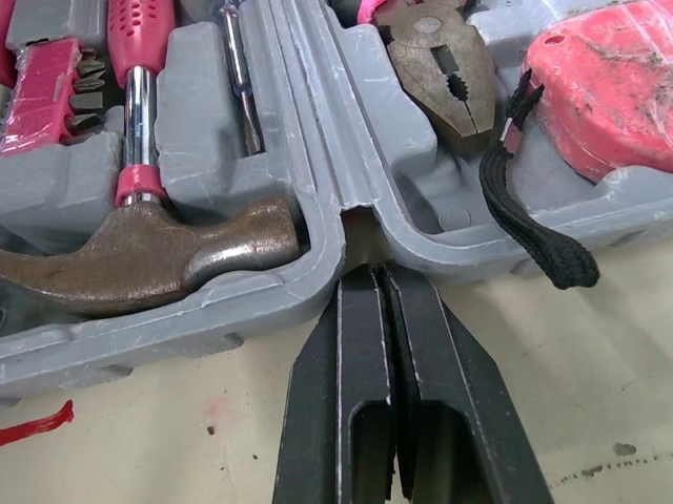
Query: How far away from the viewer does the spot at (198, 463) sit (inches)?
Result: approx. 3.6 in
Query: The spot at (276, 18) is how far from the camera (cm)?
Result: approx. 12.4 cm
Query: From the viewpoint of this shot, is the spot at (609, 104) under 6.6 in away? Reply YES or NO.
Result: YES
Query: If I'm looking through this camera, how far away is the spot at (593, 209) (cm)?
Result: approx. 8.7 cm
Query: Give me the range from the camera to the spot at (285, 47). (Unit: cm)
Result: approx. 11.9 cm
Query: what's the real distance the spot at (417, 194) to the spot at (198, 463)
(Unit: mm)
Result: approx. 82 mm
